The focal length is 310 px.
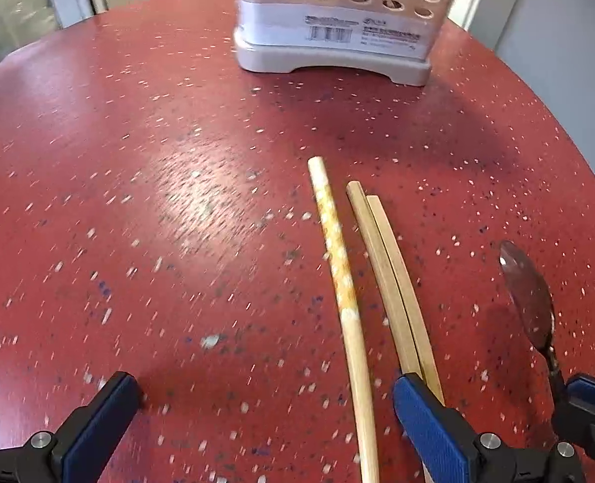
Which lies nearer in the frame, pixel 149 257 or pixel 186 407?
pixel 186 407

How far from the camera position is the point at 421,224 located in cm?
14.8

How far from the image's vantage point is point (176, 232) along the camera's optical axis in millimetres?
133

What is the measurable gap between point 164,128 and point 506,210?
21.5cm

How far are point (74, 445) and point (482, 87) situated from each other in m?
0.381

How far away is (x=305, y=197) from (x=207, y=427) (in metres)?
0.110

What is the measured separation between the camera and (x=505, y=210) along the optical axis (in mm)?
163

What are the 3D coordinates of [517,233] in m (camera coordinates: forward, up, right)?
(0.157, 0.011, 0.137)

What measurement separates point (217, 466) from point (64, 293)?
103 millimetres

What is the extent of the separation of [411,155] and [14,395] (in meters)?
0.250

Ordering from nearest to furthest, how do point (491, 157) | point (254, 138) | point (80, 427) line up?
1. point (80, 427)
2. point (254, 138)
3. point (491, 157)

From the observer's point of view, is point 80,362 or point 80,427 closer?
point 80,427

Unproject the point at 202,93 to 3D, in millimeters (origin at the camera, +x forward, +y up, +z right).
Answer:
(186, 103, -61)

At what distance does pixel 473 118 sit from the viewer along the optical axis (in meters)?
0.209

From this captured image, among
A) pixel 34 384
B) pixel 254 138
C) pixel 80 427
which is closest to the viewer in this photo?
pixel 80 427

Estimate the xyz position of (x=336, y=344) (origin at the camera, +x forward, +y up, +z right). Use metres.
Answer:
(0.115, -0.040, 0.016)

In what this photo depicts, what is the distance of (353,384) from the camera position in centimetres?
10.5

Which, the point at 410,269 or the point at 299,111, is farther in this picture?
the point at 299,111

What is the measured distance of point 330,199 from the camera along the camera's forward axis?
0.141 meters

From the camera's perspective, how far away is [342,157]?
16.4cm

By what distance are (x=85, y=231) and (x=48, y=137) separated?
0.113 m

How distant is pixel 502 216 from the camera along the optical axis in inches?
6.30

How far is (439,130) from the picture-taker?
19.0 centimetres
